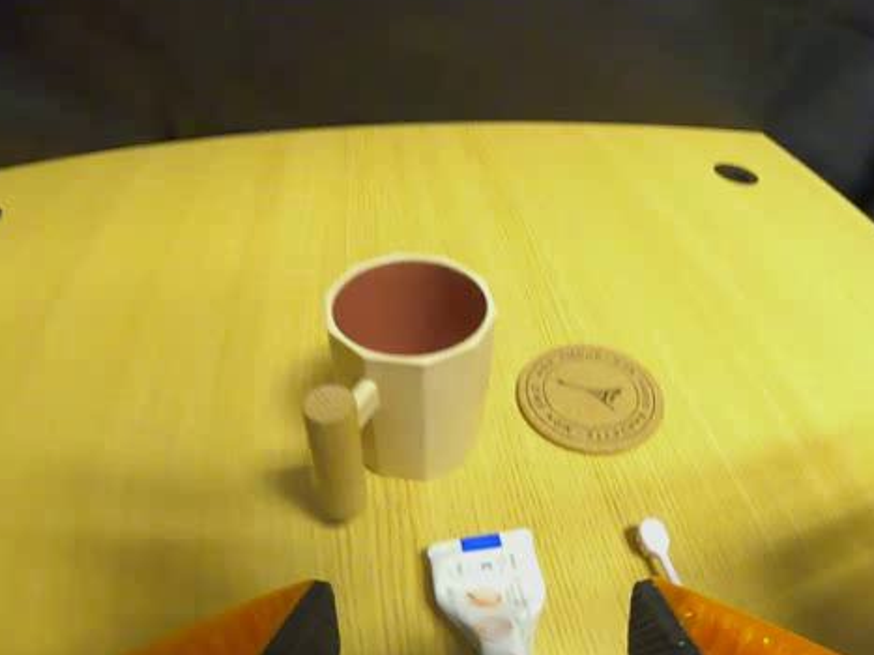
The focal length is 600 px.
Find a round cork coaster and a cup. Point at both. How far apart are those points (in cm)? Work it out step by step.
Round cork coaster: pixel (590, 395), depth ≈ 35.8 cm
Cup: pixel (397, 410), depth ≈ 26.4 cm
Gap in the image plane ≈ 10.3 cm
Depth gap = 35.8 - 26.4 = 9.4 cm
Distance = √(gap in the image plane² + depth gap²) = √(10.3² + 9.4²) = 13.9 cm
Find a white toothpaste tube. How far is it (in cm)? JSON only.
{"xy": [489, 579], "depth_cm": 25.3}
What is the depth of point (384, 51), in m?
0.530
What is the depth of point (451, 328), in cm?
30.2
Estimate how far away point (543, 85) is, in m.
0.602
